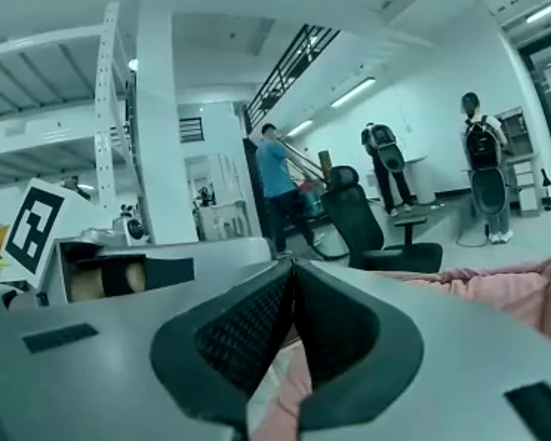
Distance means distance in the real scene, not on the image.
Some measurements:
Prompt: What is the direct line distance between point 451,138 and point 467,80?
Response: 2.9 ft

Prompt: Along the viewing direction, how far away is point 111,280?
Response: 0.4 ft

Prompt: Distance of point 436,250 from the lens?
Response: 4.3 ft

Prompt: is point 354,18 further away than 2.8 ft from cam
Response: yes

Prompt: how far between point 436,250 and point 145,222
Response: 5.8 ft

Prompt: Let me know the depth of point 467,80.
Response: 6.5 ft

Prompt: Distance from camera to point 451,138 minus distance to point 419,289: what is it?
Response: 8.0 ft

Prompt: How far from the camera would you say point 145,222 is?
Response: 3.8 ft

